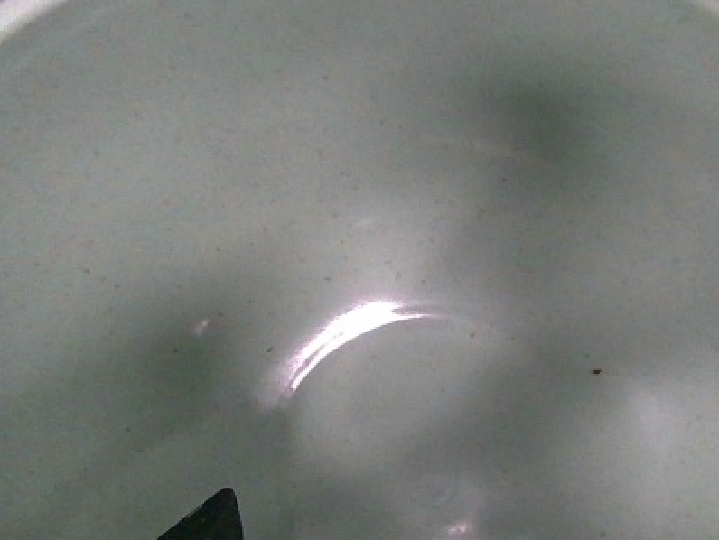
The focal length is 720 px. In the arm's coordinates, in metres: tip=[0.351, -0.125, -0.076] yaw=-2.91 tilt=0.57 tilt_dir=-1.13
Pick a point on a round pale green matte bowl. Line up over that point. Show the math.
Round pale green matte bowl: pixel (606, 358)
Going straight down, the gripper lands at: (524, 484)
Error right in the picture ≈ 0.013 m
Error up in the picture ≈ 0.022 m
Picture right, in the arm's axes = (cos(yaw), sin(yaw)) = (cos(-2.91), sin(-2.91)) = (-0.973, -0.230)
Picture up, in the arm's axes = (-sin(yaw), cos(yaw)) = (0.230, -0.973)
Move = error right * picture right + error up * picture up = 0.013 * (-0.973, -0.230) + 0.022 * (0.230, -0.973) = (-0.008, -0.024) m
New position = tip + move = (0.351, -0.125) + (-0.008, -0.024) = (0.343, -0.149) m
Distance to move = sqrt((-0.008)^2 + (-0.024)^2) = 0.025 m
Lined up to begin with (within 0.02 m)? 0.025 >= 0.02, so no
